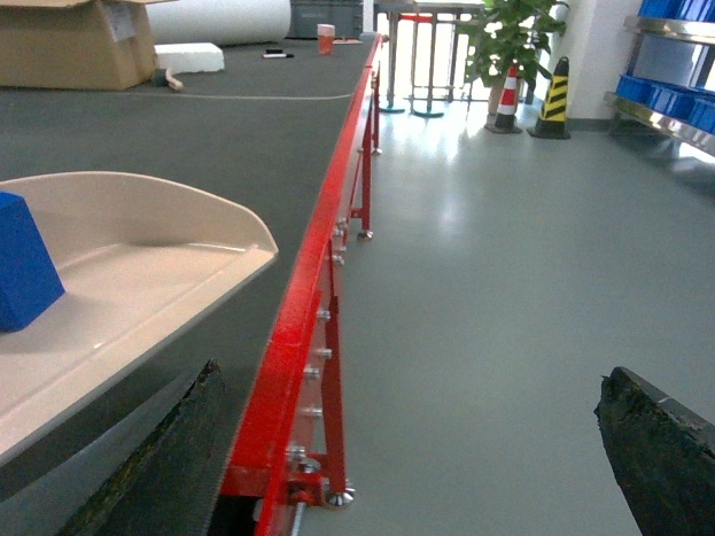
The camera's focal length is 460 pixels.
Q: What's the distance to the red edge rail at pixel (308, 302) from the camera position? Give it in meters. Tell me briefly.
A: 0.451 m from the camera.
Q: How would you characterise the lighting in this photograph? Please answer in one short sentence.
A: The scene is brightly lit, with light reflecting off the floor.
Q: From where the camera sits, does pixel (265, 175) lie nearer than pixel (88, 279)? Yes or no?
A: No
Q: How far is the red edge rail at pixel (308, 302) to pixel (109, 324)? Give it in meters. Tell me briefly.
A: Straight line: 0.197 m.
Q: Which sits closer to the camera, pixel (690, 443) or pixel (109, 324), in this frame? Answer in a sentence.
A: Pixel (690, 443) is closer to the camera.
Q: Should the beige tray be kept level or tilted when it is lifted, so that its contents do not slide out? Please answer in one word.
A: Level
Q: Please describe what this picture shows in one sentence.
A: The picture shows a dark conveyor belt with a red frame carrying a beige tray that holds a blue object, with a cardboard box and other items farther along, beside a grey floor with two striped cones and a green plant in the background.
